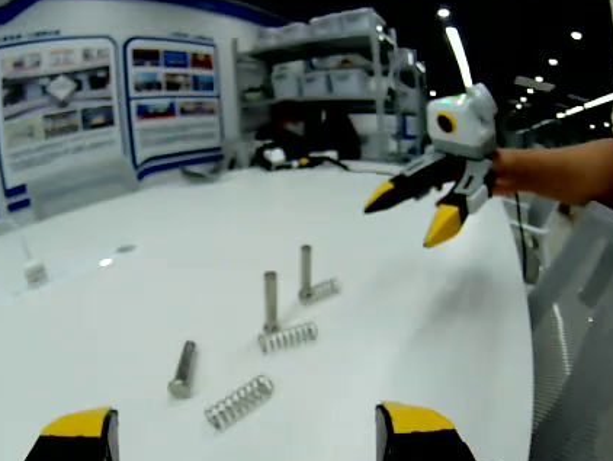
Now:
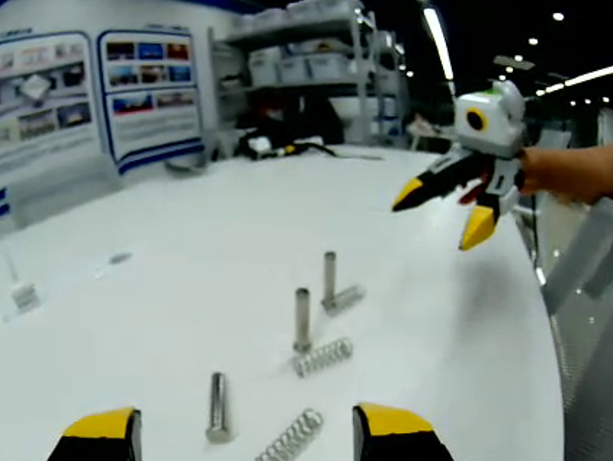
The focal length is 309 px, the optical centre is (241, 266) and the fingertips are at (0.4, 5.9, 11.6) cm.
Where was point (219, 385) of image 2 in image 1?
[189, 352]
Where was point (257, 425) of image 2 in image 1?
[216, 388]
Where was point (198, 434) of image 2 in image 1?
[163, 390]
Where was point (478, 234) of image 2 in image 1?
[444, 232]
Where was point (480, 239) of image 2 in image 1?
[446, 236]
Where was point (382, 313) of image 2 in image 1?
[357, 305]
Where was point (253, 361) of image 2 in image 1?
[225, 336]
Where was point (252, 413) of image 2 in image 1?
[213, 377]
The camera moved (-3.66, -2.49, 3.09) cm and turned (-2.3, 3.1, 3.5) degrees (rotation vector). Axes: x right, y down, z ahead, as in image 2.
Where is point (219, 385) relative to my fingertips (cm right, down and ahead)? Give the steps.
Same point in image 1: (189, 352)
Lens distortion: small
With the camera's turn undone = (189, 352) rotated by (2.3, -3.1, -3.5) degrees = (177, 343)
Shift in x = 177 - 219 = -42 px
Pixels from centre = 177 - 241 = -64 px
Depth = (focal length × move right - pixels from centre × move ahead) / shift = (309 × (-3.66) - (-64) × 3.09) / (-42) = (-1130.94 - (-197.76)) / (-42) = -933.18 / (-42) = 22.2 cm
Right of the camera ≈ -1.7 cm
Down from the camera ≈ 9.1 cm
From the fingertips = (right, down, depth) - fingertips = (-1.7, 9.1, 22.2) - (0.4, 5.9, 11.6) = (-2.1, 3.2, 10.6) cm
Between the fingers? no
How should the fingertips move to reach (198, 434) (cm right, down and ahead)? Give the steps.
Same point in image 1: (163, 390)
Lens distortion: too large to triangulate
Depth ≈ 19.0 cm
Right of the camera ≈ -3.0 cm
Down from the camera ≈ 11.6 cm
From the fingertips = (right, down, depth) - fingertips = (-3.0, 11.6, 19.0) - (0.4, 5.9, 11.6) = (-3.4, 5.7, 7.4) cm
Between the fingers? no
